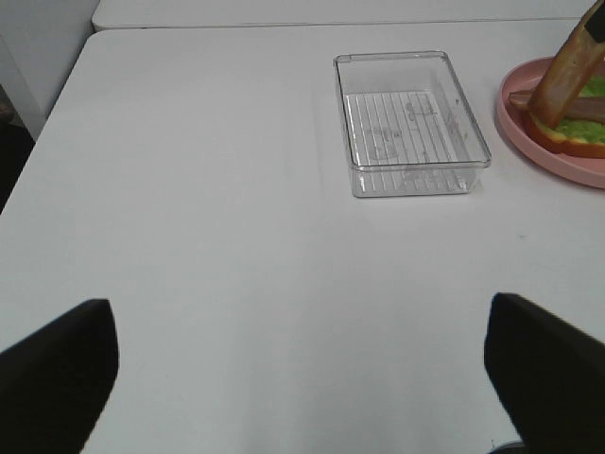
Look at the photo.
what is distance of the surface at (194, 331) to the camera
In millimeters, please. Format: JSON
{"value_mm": 378}
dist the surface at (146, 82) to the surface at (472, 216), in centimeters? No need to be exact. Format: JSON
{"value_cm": 42}
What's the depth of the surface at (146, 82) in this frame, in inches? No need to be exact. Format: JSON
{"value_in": 24}
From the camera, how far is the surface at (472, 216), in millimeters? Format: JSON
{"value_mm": 458}
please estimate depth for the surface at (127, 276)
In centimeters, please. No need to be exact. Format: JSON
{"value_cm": 41}
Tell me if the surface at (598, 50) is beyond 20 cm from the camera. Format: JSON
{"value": true}
